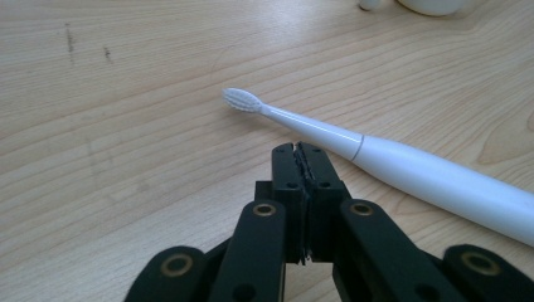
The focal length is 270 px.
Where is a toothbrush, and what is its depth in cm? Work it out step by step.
Position in the image: (481, 198)
Edges: (374, 176), (389, 140)
Size in pixels = sqrt((389 - 374)**2 + (176 - 140)**2) = 39 px
Actual size ~ 2.1 cm
Depth = focal length * actual size / size in pixels = 270 * 2.1 / 39 = 14.5 cm
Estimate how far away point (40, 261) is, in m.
0.12
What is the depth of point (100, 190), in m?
0.14
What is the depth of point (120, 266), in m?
0.12
